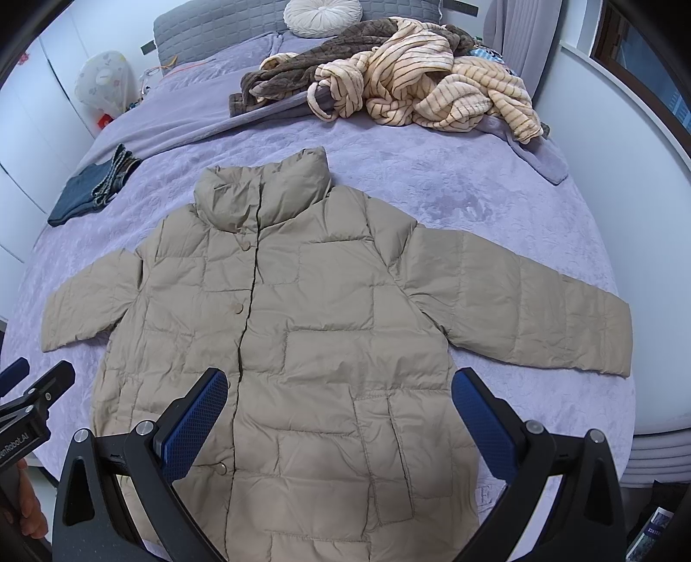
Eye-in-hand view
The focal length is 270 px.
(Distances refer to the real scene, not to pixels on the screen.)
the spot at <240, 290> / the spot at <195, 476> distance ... 0.257 metres
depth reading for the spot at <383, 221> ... 0.362 metres
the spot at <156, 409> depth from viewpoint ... 0.272 metres
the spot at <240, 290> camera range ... 0.353 metres
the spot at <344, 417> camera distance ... 0.264 metres
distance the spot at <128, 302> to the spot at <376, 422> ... 0.421 metres
